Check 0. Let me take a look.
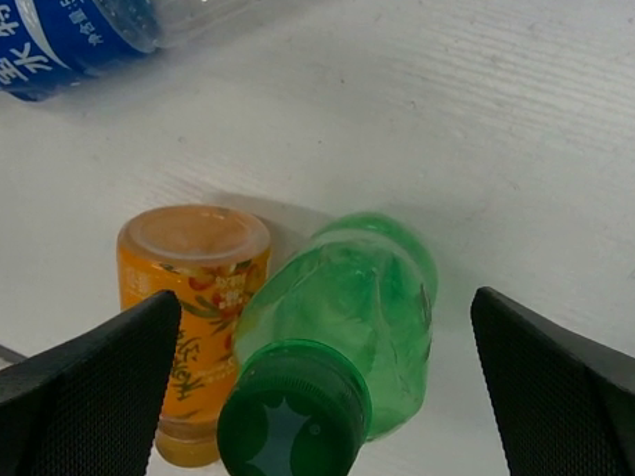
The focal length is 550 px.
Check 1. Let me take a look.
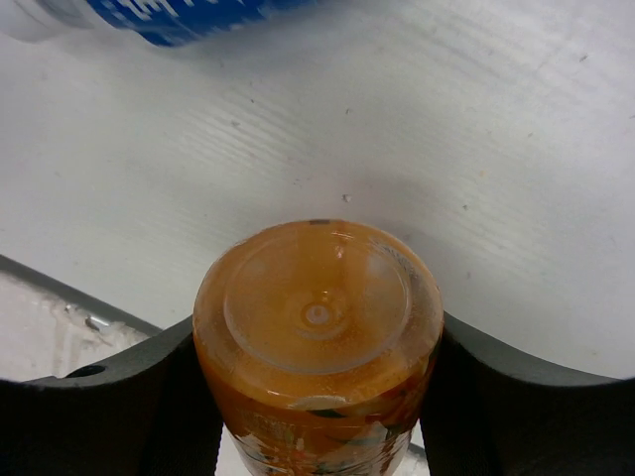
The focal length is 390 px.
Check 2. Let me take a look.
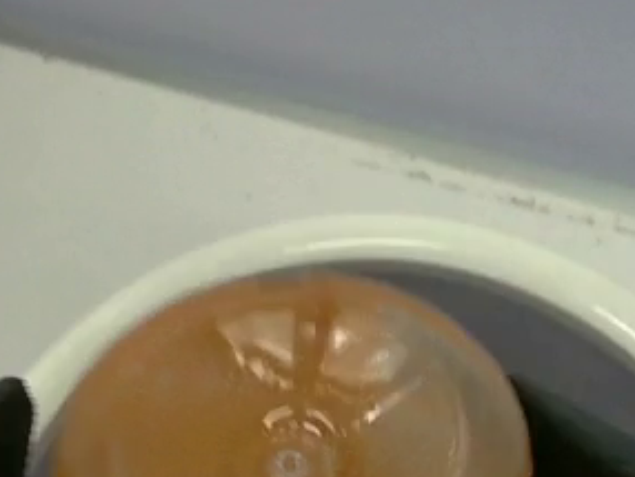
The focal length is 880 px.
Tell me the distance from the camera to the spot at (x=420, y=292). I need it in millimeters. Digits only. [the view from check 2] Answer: 299
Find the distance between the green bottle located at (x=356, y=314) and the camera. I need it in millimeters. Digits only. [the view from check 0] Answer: 140
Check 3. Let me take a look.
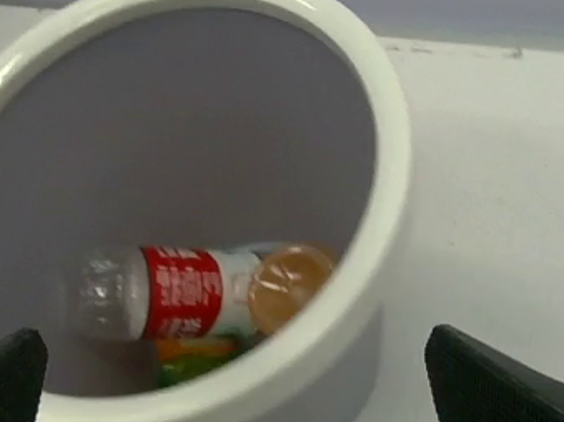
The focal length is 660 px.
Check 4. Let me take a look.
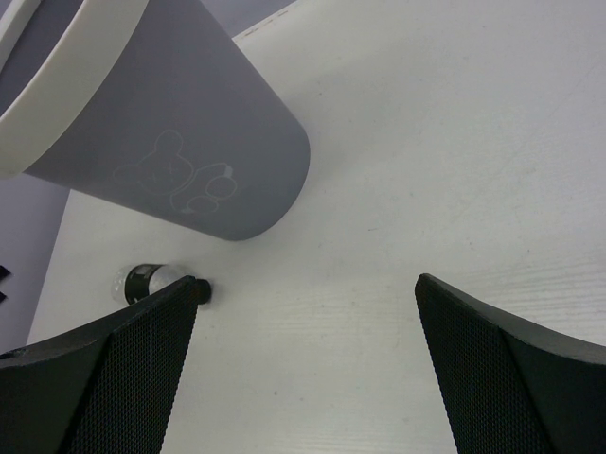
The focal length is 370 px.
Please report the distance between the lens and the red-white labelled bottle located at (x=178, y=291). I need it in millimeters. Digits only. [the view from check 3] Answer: 418
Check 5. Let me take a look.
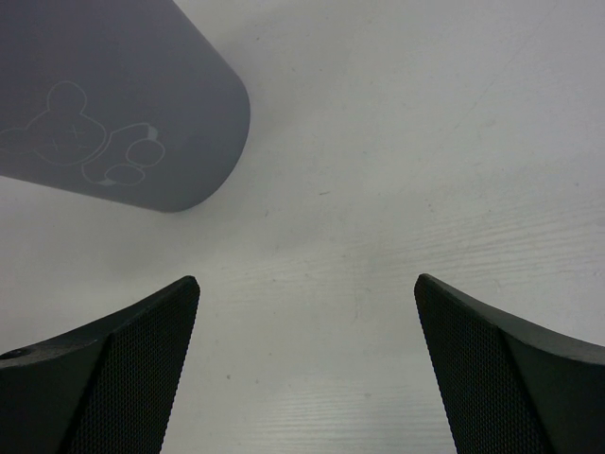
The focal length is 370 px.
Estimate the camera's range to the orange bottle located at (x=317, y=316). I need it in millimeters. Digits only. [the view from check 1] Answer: 107
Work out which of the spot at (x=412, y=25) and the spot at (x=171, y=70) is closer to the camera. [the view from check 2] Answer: spot at (x=412, y=25)
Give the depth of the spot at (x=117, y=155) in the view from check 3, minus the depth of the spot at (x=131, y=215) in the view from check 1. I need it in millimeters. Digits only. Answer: 239
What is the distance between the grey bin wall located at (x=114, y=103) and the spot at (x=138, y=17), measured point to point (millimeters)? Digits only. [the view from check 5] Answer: 61
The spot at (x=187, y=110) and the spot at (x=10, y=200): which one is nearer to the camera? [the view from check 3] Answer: spot at (x=10, y=200)
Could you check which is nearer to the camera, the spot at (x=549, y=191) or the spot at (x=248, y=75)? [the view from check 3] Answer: spot at (x=248, y=75)
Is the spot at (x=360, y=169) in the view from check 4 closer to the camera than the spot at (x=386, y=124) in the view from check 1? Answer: No.
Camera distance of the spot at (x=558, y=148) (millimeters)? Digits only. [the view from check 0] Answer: 235
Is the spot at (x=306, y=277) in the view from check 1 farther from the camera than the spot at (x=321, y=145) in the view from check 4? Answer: No.
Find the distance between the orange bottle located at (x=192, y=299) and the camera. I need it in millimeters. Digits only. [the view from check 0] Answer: 207
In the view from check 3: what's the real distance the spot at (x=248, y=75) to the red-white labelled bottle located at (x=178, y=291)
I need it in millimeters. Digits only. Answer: 142
